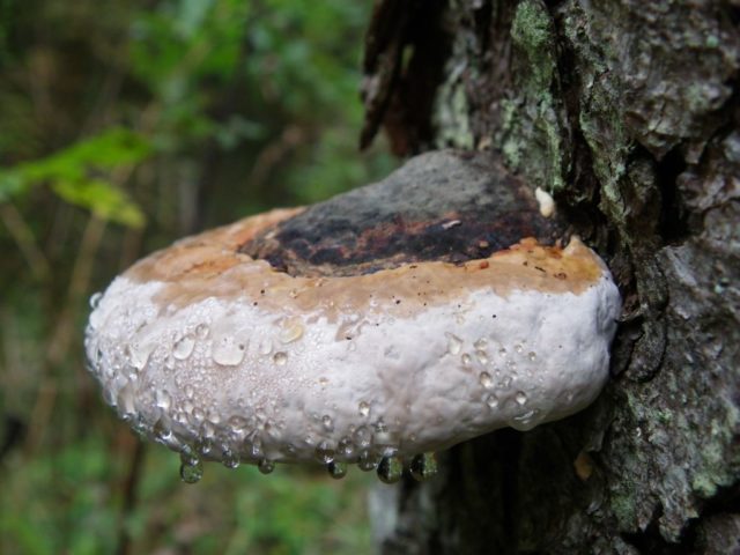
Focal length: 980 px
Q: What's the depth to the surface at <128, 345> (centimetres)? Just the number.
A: 23.7
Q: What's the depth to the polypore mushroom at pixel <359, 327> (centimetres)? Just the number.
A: 21.5
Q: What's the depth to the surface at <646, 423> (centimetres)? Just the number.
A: 23.4
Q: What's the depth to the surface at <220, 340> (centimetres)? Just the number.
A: 22.3
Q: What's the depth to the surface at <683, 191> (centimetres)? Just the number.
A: 21.9
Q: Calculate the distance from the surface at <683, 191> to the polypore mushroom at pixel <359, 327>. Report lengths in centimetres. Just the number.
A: 7.9
